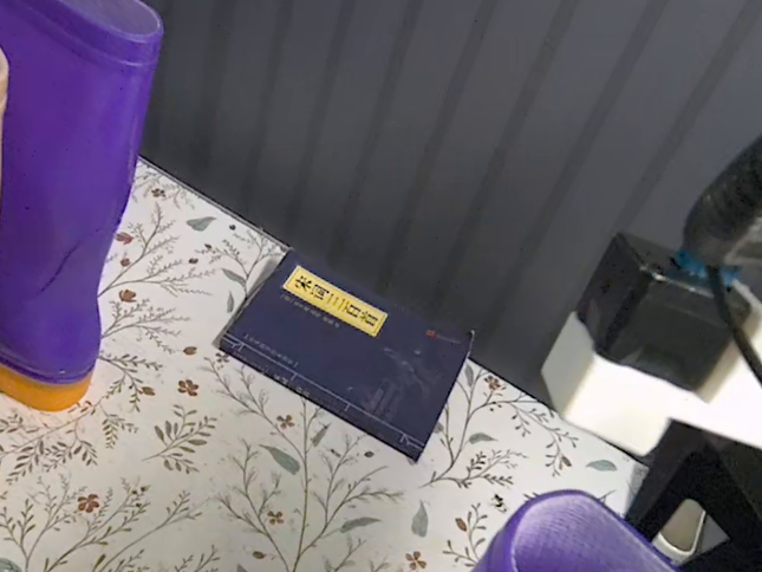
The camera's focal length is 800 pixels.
The longest visible dimension of the dark blue book is 18 cm.
